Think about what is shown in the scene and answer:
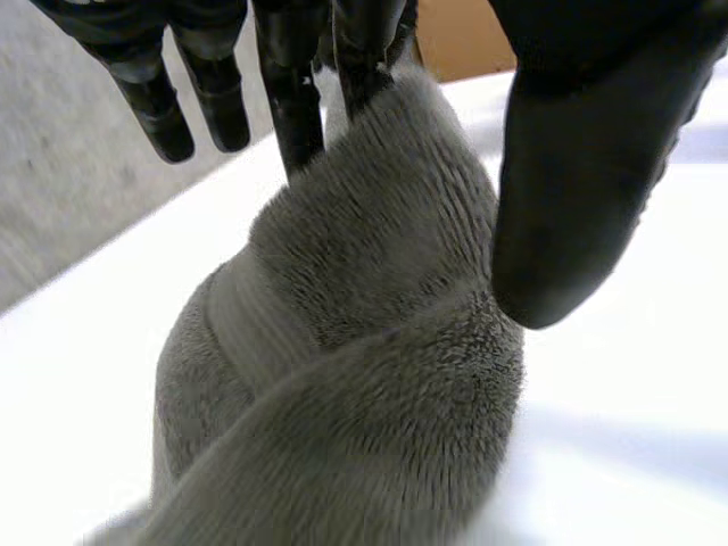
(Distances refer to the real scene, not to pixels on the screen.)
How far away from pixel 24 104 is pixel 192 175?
0.268 m

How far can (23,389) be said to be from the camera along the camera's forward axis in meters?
0.442

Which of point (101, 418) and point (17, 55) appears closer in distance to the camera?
point (101, 418)

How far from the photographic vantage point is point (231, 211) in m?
0.692

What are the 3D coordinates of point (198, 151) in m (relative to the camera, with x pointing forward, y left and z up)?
(0.842, 0.315, 0.237)

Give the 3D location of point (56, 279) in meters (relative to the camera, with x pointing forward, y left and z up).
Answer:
(0.668, 0.466, -0.004)

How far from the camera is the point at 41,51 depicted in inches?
25.02

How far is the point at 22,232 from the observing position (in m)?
0.636

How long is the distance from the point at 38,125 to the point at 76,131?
0.164 feet

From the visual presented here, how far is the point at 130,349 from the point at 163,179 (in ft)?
1.456

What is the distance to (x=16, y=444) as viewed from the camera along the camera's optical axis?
372 mm

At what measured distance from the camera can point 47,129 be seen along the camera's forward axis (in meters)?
0.649

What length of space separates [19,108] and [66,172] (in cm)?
9.8

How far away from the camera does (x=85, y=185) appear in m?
0.695

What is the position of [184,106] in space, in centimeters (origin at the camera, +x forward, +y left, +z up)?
(80.9, 32.9, 31.1)

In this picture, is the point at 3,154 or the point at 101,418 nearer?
the point at 101,418

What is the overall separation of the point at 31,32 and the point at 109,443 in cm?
61.4

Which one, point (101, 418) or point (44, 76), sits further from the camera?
point (44, 76)

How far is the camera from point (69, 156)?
26.58 inches

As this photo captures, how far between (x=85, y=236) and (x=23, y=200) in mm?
94

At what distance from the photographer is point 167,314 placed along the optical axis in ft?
1.588
